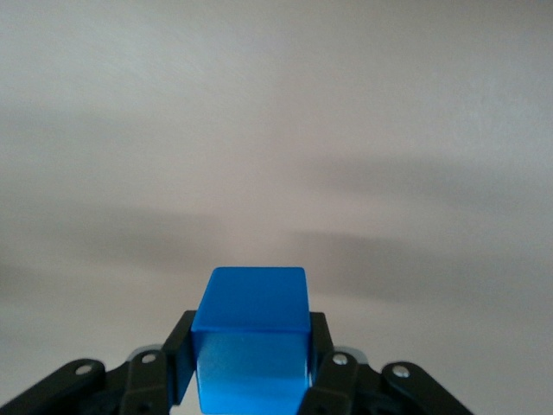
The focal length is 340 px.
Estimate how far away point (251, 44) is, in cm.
27.4
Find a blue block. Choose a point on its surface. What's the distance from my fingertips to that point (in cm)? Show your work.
Where the fingertips would meet: at (256, 330), depth ≈ 16.4 cm
Blue block: at (252, 323), depth ≈ 13.5 cm
Forward = object depth − fingertip depth = 13.5 − 16.4 = -2.9 cm
Right of the fingertips ≈ 0.0 cm
Down from the fingertips ≈ -1.3 cm
Distance = √(forward² + right² + down²) = √((-2.9)² + 0.0² + (-1.3)²) = 3.2 cm
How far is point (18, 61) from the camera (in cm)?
28.8
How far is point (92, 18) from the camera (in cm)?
27.5
